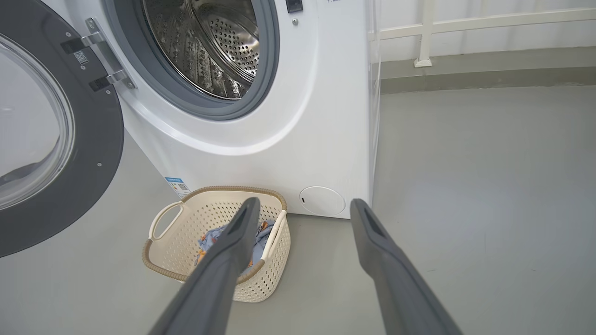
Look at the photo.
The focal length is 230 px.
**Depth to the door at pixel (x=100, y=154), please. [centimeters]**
43.9 cm

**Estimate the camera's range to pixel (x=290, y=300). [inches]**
17.2 in

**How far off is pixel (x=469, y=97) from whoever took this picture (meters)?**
0.843 m

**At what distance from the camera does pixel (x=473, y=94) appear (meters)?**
0.850 m

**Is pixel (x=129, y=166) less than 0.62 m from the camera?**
nope

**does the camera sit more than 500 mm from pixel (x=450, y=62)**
yep

